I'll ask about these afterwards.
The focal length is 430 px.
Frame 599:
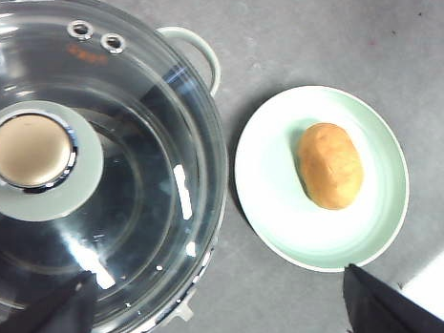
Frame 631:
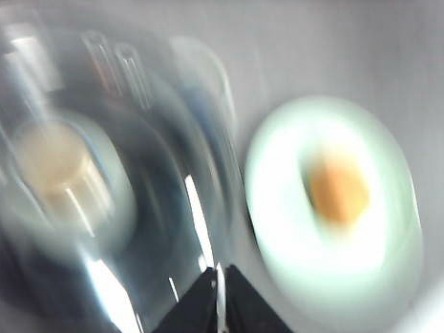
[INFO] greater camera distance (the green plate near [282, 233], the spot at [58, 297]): the green plate near [282, 233]
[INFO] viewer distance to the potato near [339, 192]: 18.5 inches
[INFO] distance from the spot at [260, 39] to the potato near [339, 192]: 9.0 inches
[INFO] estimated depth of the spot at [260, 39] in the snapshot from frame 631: 22.3 inches
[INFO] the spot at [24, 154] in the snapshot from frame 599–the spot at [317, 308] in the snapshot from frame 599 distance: 13.4 inches
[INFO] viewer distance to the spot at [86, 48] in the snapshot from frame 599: 12.3 inches
